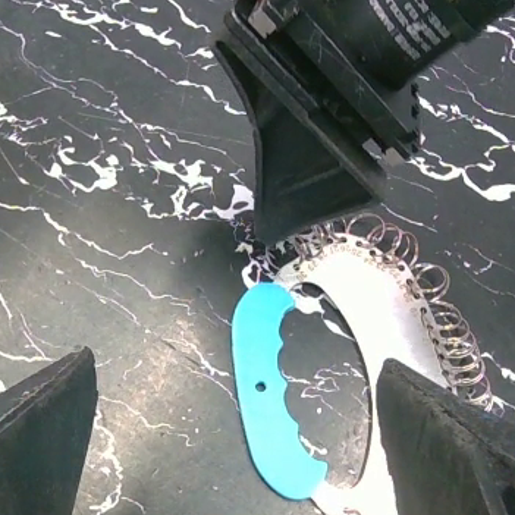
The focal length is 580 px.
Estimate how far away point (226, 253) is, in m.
0.34
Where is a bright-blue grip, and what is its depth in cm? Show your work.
Position in the image: (286, 467)
Opposite edges: (253, 286), (295, 499)
Span in pixels = √((295 - 253)² + (499 - 286)²) = 217 px
Actual span ≈ 11.6 cm
Depth = focal length · actual span / span in pixels = 580 · 11.6 / 217 = 31.0 cm
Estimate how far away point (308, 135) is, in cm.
25.0
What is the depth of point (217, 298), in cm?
32.4
